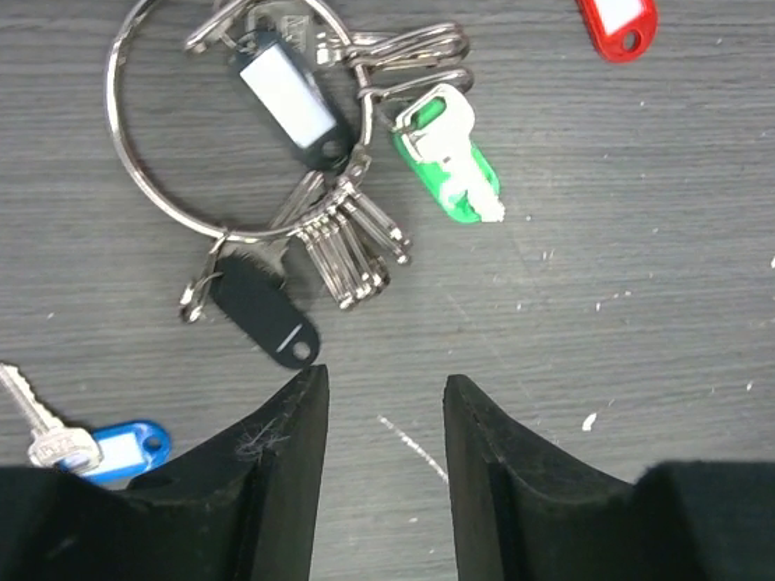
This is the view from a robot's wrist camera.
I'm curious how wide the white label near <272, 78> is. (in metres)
0.015 metres
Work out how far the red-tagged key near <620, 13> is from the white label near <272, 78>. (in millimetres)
116 millimetres
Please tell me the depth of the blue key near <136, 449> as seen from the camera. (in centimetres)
21.6 centimetres
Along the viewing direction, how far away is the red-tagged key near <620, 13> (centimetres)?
17.9 centimetres
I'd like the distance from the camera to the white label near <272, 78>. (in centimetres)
17.1 centimetres
